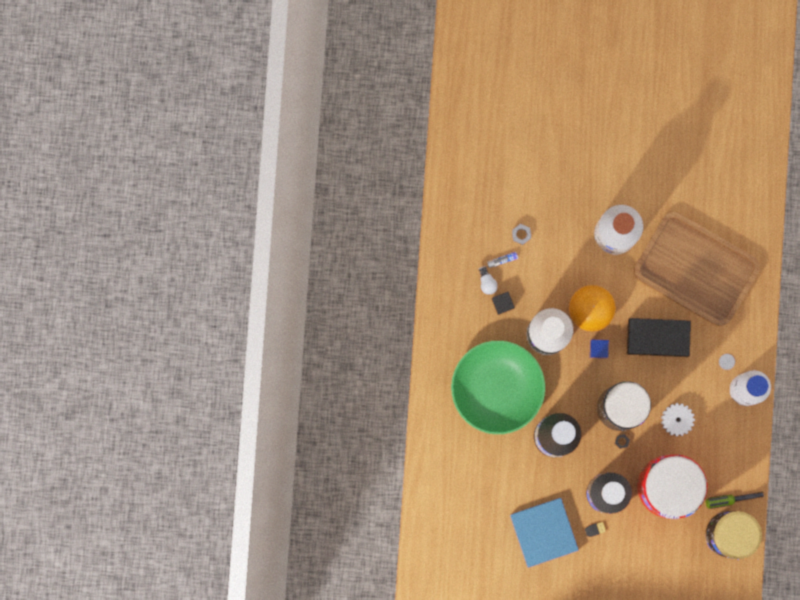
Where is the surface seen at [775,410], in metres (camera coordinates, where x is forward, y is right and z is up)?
(4.794, 0.660, -0.194)

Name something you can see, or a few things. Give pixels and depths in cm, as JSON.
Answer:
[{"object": "block", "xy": [599, 348], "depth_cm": 390.1}, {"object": "box", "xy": [658, 337], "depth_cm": 389.4}]

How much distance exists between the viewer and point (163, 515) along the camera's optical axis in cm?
478.1

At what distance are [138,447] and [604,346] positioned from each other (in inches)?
46.43

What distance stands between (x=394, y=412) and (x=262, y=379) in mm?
1276

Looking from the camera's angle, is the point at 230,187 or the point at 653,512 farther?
the point at 230,187

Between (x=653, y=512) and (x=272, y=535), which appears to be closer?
(x=653, y=512)

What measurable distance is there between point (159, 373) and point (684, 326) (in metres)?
1.230

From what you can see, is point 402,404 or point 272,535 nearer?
point 272,535

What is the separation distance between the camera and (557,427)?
368.7 centimetres

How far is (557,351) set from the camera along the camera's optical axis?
3.860 metres

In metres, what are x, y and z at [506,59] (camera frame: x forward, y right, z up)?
(3.956, 0.154, 0.349)

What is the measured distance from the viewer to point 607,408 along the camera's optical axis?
3771 millimetres

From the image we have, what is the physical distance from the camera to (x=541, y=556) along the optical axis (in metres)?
3.883

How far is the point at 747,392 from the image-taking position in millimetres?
3806

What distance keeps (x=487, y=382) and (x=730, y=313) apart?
1.189 ft

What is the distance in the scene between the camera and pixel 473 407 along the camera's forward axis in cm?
391.2

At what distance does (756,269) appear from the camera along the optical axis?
12.863 feet
